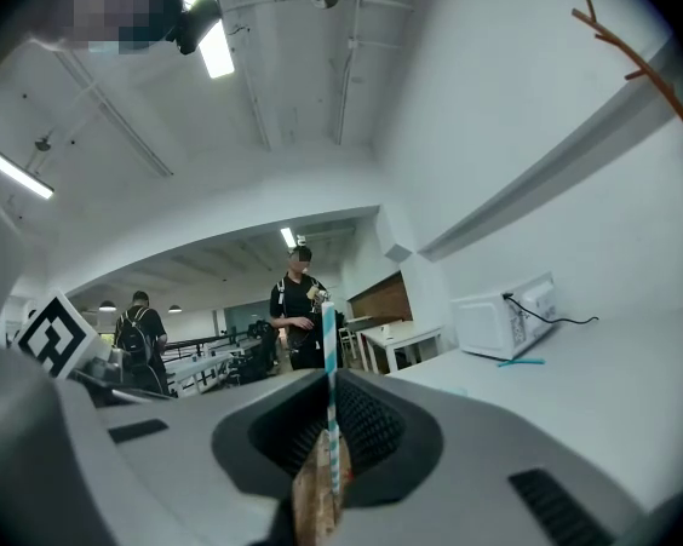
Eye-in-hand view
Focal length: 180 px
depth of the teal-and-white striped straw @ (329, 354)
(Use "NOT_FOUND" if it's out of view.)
0.10 metres
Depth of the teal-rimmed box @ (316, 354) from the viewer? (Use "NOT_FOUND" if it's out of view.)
NOT_FOUND
